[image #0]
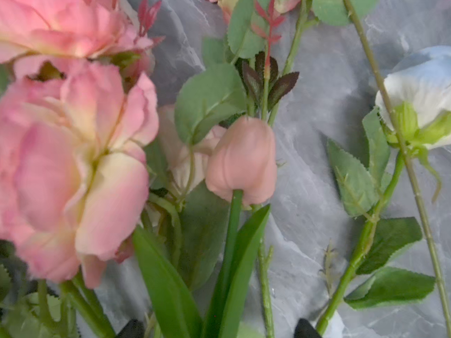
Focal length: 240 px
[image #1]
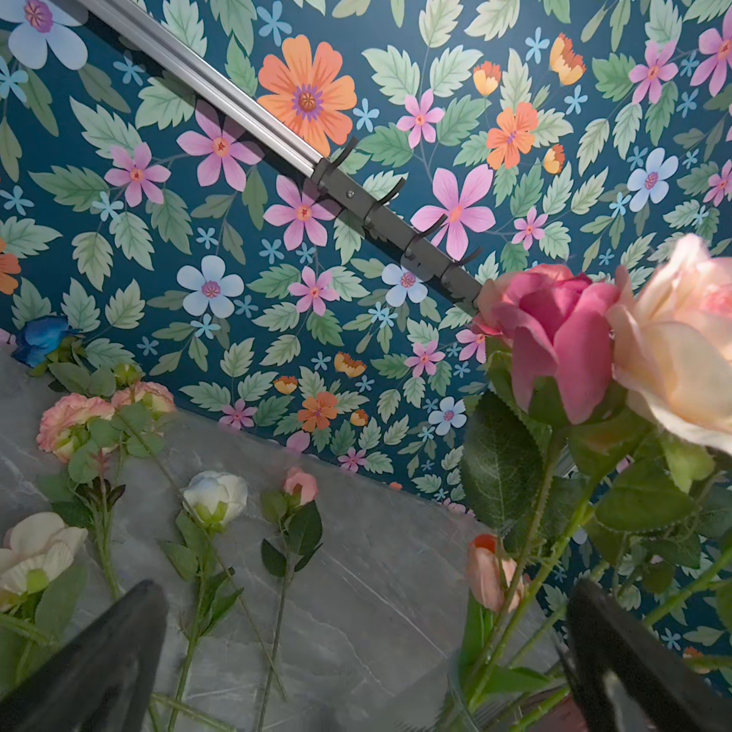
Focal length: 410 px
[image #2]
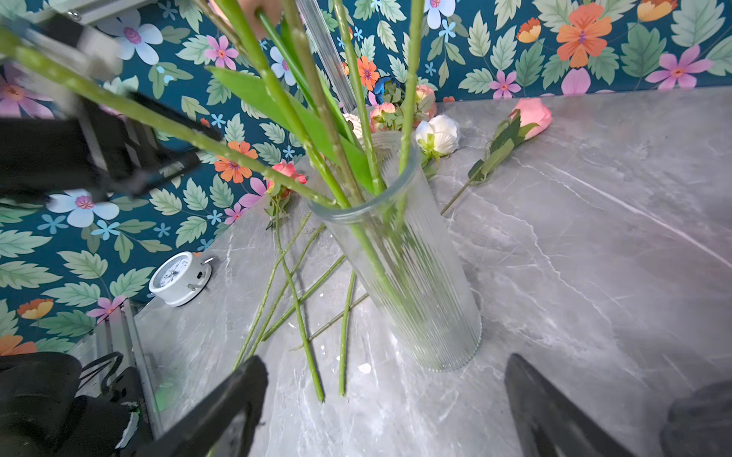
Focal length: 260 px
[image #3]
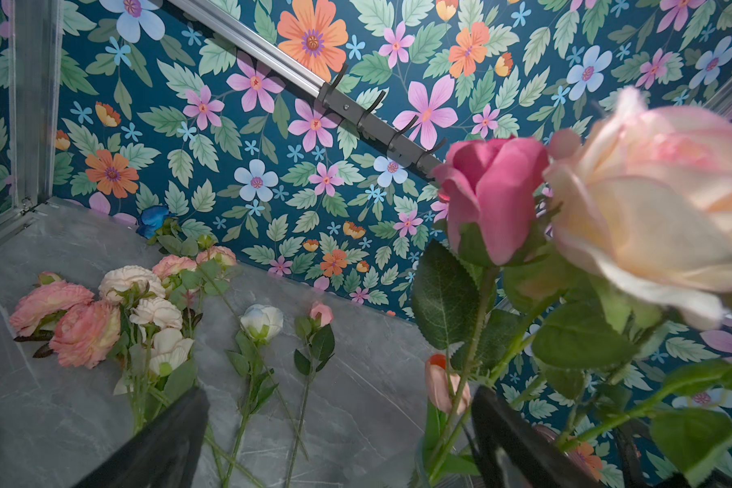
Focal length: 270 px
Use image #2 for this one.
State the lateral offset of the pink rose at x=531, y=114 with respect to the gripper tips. right by 0.219 m
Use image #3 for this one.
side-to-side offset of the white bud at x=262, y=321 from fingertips left by 0.143 m
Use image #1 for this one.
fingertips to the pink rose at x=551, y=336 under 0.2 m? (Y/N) Y
